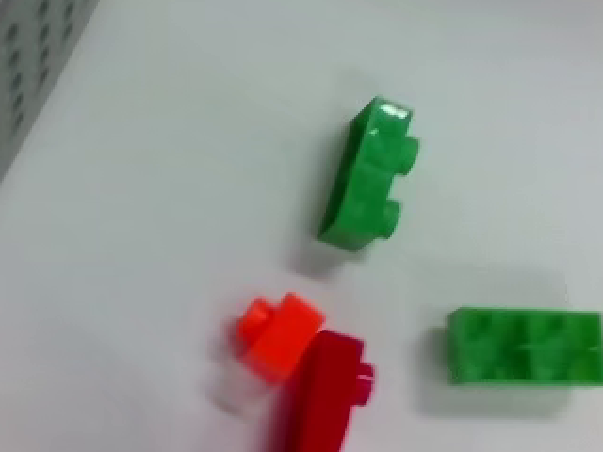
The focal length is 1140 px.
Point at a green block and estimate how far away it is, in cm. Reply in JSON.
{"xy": [368, 174], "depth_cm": 24.9}
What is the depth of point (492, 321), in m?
0.246
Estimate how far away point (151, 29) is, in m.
0.269
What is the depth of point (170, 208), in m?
0.256
